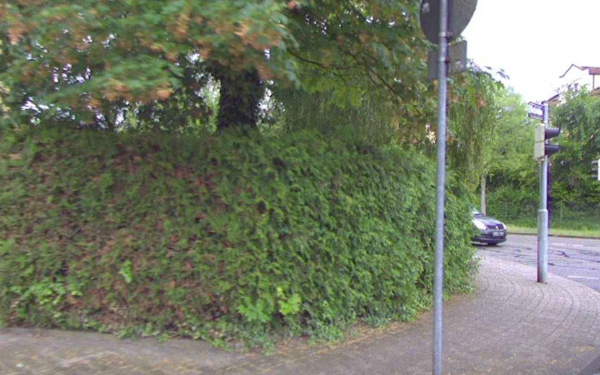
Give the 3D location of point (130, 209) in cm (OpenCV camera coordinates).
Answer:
(-152, 18, 499)

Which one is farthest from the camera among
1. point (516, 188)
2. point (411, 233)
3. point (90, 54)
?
point (516, 188)

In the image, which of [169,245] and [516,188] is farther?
[516,188]

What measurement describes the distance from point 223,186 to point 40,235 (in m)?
1.81

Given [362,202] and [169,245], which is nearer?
[169,245]

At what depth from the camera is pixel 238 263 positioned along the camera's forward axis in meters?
4.92

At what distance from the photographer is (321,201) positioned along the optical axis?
549 cm

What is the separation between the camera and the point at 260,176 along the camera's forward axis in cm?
502

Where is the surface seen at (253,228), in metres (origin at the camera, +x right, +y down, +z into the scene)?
(-0.41, 0.35, 5.00)

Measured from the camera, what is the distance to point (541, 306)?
316 inches

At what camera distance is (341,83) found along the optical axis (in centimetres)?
797

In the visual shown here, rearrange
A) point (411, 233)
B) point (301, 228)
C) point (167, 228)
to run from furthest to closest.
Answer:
point (411, 233) → point (301, 228) → point (167, 228)

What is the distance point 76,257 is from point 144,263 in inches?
26.1

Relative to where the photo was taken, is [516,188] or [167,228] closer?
[167,228]

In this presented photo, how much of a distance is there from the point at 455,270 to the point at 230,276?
495 cm

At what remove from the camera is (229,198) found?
4.89m

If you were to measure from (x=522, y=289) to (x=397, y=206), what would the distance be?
4.05 meters

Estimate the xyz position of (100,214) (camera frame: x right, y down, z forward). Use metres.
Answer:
(-1.81, 0.23, 5.01)

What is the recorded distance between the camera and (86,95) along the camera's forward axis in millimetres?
3703

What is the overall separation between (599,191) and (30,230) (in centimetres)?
3486

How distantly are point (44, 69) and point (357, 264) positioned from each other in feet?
11.7

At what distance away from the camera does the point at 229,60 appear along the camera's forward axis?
12.5 feet

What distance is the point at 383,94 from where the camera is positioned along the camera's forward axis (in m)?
6.98
